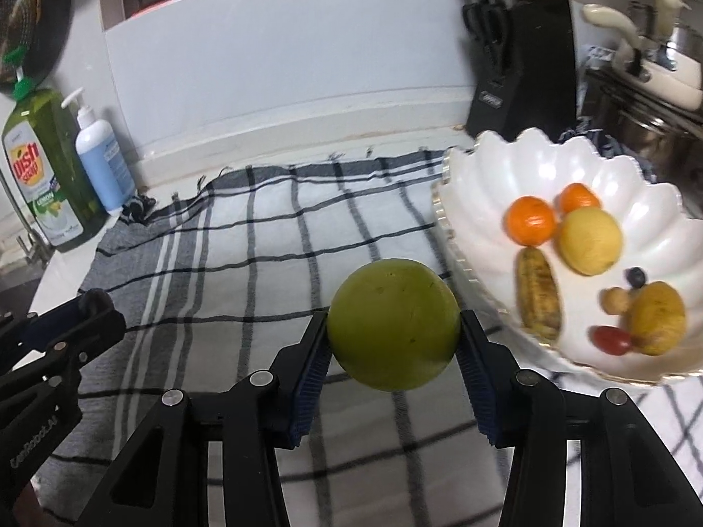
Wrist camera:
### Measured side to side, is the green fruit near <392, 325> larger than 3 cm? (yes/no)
yes

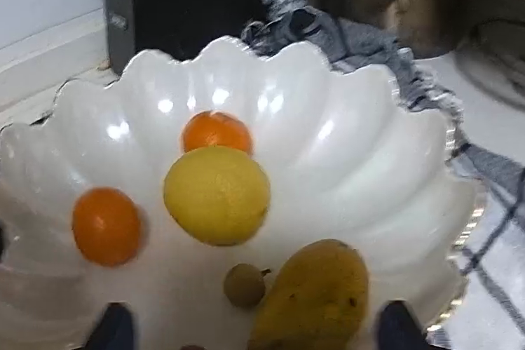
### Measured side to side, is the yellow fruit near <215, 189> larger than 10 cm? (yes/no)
no

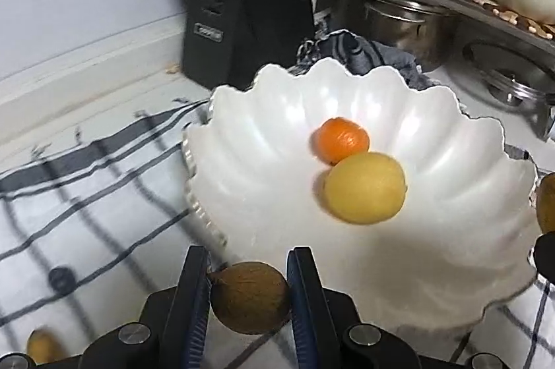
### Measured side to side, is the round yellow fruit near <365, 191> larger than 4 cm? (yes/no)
yes

